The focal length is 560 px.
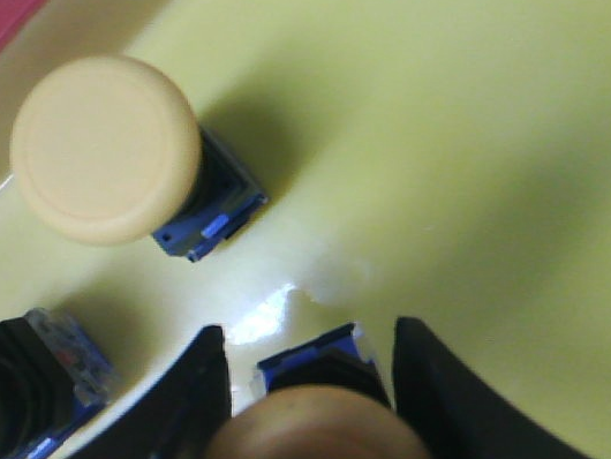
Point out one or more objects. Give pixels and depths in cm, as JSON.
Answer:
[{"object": "yellow button", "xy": [316, 439], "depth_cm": 8.0}]

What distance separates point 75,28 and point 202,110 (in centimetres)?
4.9

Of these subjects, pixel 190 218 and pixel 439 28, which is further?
pixel 439 28

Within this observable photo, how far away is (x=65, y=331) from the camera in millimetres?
184

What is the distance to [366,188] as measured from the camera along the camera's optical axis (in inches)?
7.51

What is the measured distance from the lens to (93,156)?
0.12m

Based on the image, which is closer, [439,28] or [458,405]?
[458,405]

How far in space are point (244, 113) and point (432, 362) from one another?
0.13 m

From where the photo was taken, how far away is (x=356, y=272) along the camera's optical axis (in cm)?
18.9

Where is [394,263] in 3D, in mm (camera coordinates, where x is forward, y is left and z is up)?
(188, -30, -11)

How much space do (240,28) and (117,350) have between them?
120 mm

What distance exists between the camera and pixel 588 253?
0.18 metres

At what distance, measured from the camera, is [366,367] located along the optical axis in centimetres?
10.4

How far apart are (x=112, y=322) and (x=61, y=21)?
0.332 ft

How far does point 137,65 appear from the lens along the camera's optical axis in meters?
0.12

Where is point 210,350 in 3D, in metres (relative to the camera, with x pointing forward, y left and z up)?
(0.101, 0.017, -0.021)

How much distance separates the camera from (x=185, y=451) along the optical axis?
0.08 m

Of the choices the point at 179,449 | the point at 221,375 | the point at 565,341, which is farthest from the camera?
the point at 565,341
